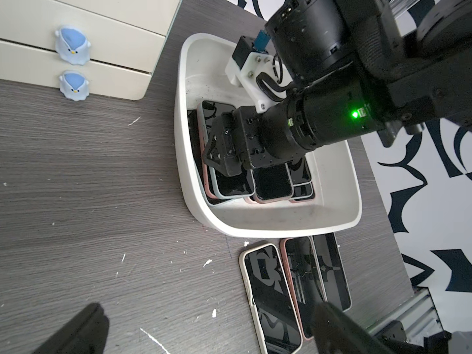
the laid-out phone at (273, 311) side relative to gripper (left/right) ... right
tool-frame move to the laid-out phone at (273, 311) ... right 4.0 inches, down 8.3 inches and forward 6.1 inches
